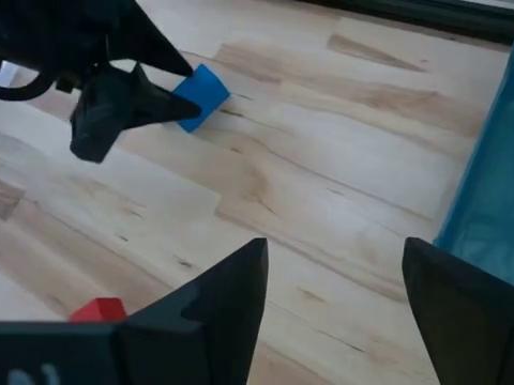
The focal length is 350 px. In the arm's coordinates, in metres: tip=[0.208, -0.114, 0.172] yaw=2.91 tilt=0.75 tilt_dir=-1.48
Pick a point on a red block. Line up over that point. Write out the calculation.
Red block: pixel (104, 310)
Where the gripper would land: (384, 293)
Gap right in the picture ≈ -0.236 m
Gap up in the picture ≈ -0.013 m
Picture right, in the arm's axes = (cos(yaw), sin(yaw)) = (cos(2.91), sin(2.91)) = (-0.973, 0.230)
Picture up, in the arm's axes = (-sin(yaw), cos(yaw)) = (-0.230, -0.973)
Move = gap right × picture right + gap up × picture up = -0.236 × (-0.973, 0.230) + (-0.013) × (-0.230, -0.973) = (0.233, -0.042) m
Goal = tip + move = (0.208, -0.114) + (0.233, -0.042) = (0.441, -0.156) m
Length of the move = √(0.233² + (-0.042)²) = 0.237 m
Lined up to begin with (within 0.02 m)? 0.237 ≥ 0.02, so no
